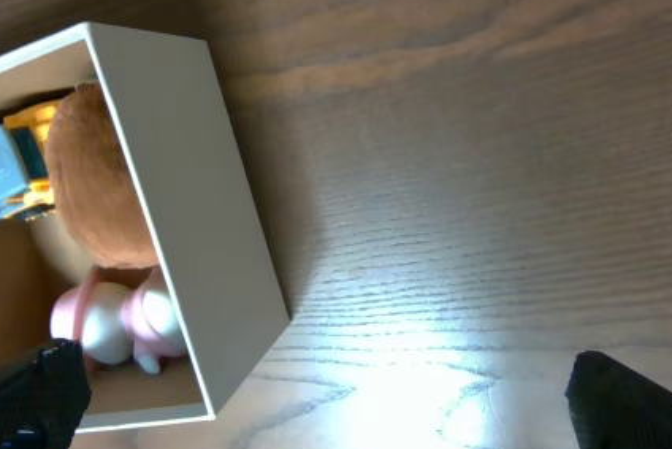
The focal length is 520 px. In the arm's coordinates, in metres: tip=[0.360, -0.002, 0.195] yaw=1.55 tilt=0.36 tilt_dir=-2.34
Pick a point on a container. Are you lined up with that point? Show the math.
Container: at (186, 186)
Going straight down, the gripper lands at: (425, 194)
Error right in the image ≈ -0.115 m
Error up in the image ≈ 0.009 m
Image right, in the arm's axes = (cos(yaw), sin(yaw)) = (cos(1.55), sin(1.55)) = (0.021, 1.000)
Image up, in the arm's axes = (-sin(yaw), cos(yaw)) = (-1.000, 0.021)
Move = error right · image right + error up · image up = -0.115 · (0.021, 1.000) + 0.009 · (-1.000, 0.021) = (-0.011, -0.115) m
Target = tip + move = (0.360, -0.002) + (-0.011, -0.115) = (0.349, -0.117) m
Length of the move = √((-0.011)² + (-0.115)²) = 0.116 m
Lined up (within 0.02 m)? 0.116 ≥ 0.02, so no
